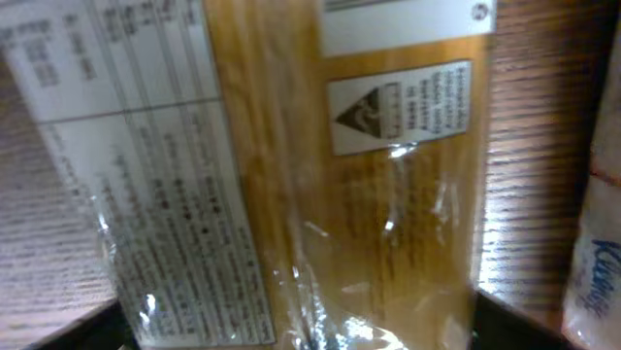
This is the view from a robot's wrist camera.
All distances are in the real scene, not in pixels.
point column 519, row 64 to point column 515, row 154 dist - 2 centimetres
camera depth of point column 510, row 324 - 6 centimetres
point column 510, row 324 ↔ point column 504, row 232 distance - 3 centimetres
